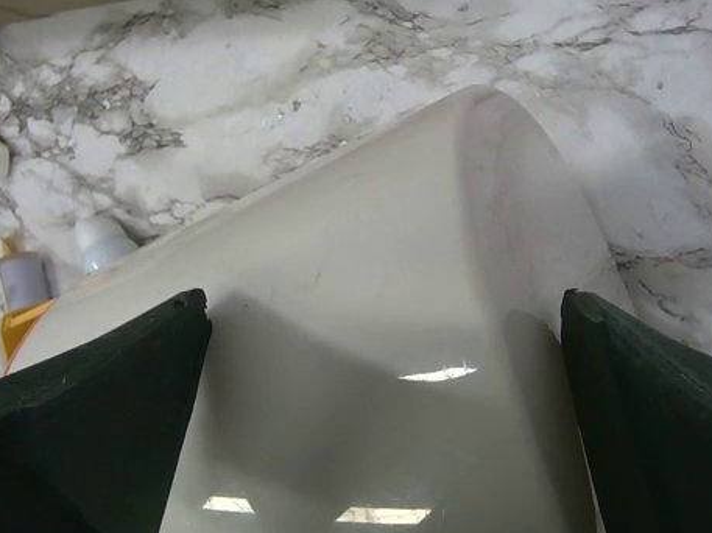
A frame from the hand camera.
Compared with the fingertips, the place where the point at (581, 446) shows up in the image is lower.
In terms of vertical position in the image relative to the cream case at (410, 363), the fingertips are further up.
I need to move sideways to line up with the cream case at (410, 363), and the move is 0.2 inches right.
